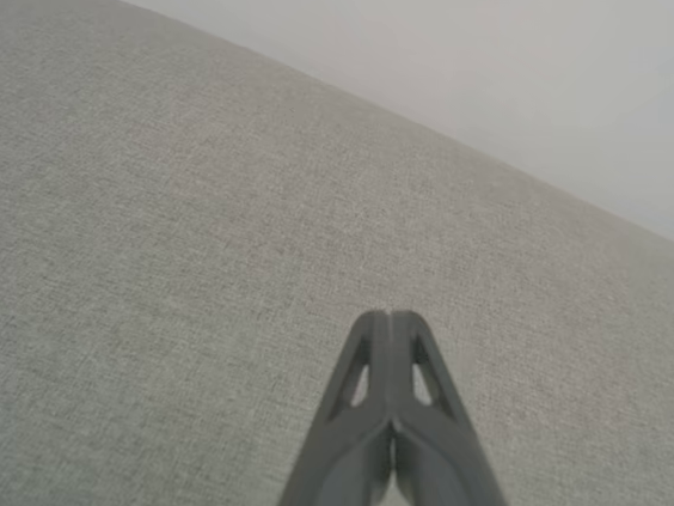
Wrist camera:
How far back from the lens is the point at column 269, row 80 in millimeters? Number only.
421
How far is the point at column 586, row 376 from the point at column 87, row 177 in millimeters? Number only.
245
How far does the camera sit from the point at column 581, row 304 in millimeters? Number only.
307
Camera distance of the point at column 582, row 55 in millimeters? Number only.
572
